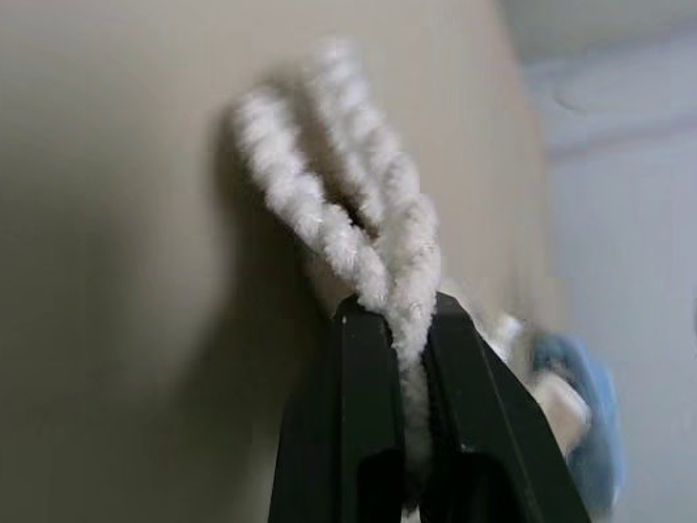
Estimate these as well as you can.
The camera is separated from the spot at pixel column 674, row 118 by 86 cm.
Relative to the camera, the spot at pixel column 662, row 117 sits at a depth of 87 cm.
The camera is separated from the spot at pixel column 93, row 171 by 8 cm.
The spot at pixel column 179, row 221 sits 10 cm from the camera.
